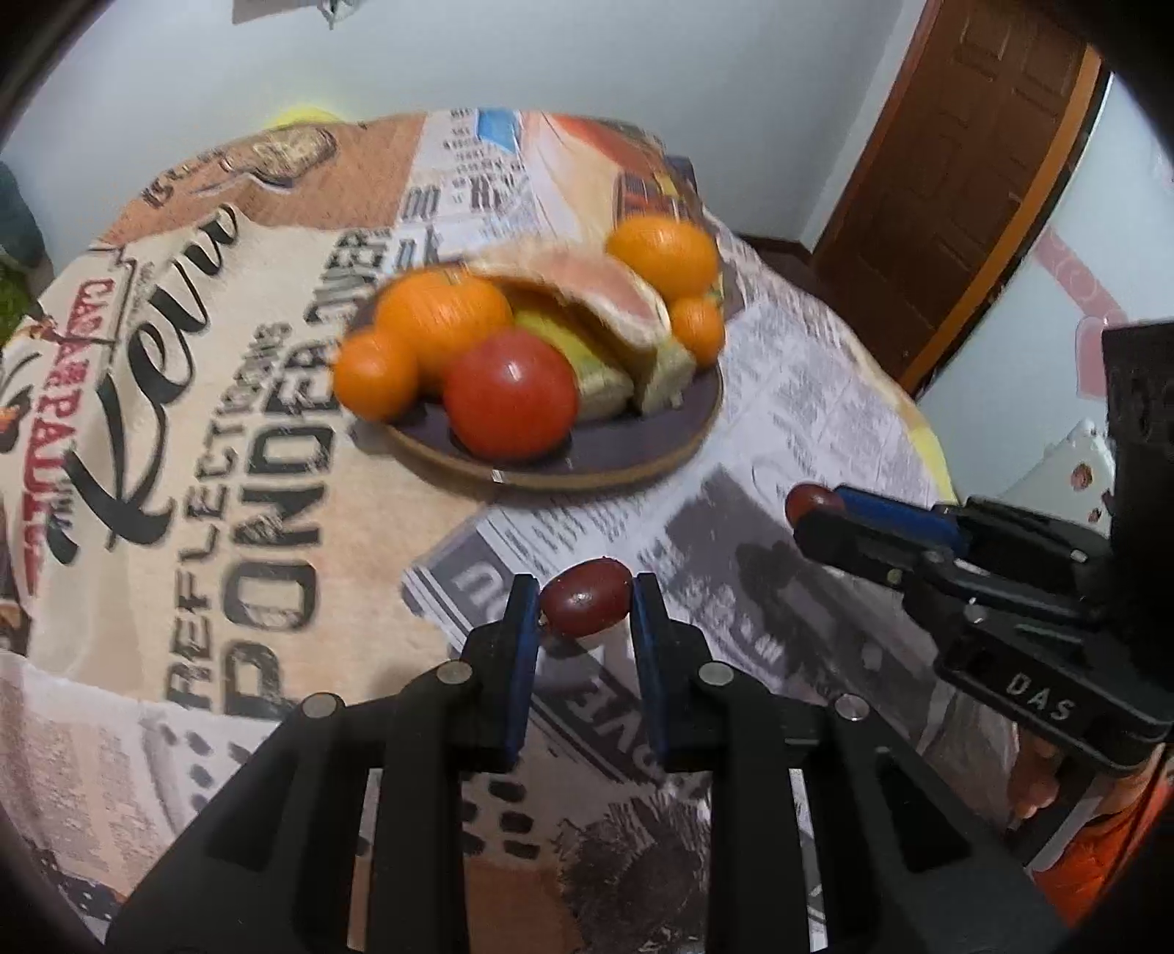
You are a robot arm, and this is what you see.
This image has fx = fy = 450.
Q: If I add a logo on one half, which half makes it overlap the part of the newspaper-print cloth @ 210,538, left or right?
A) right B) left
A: B
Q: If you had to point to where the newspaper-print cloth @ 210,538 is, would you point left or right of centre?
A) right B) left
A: B
